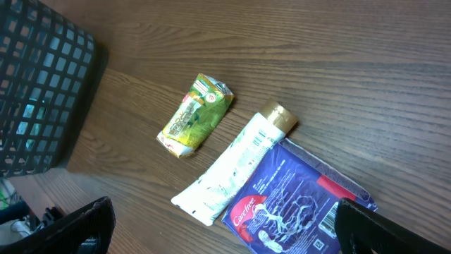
> In a y-up frame laid over the photo, is the y component of the offset vector from the barcode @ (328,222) toward the green packet @ (193,123) negative or positive?
A. positive
B. negative
A
> In the camera view, does sliding the white tube toward the barcode mean moving it left or right?
A. right
B. left
A
> If the image were cropped to keep only x < width / 2, would the barcode be cut out?
A. no
B. yes
B
> Subtracting the camera distance of the green packet @ (193,123) from that of the barcode, is the result negative or positive?
A. positive
B. negative
B
> Towing the green packet @ (193,123) and the barcode away from the lens together, is the barcode the trailing one?
A. yes
B. no
A
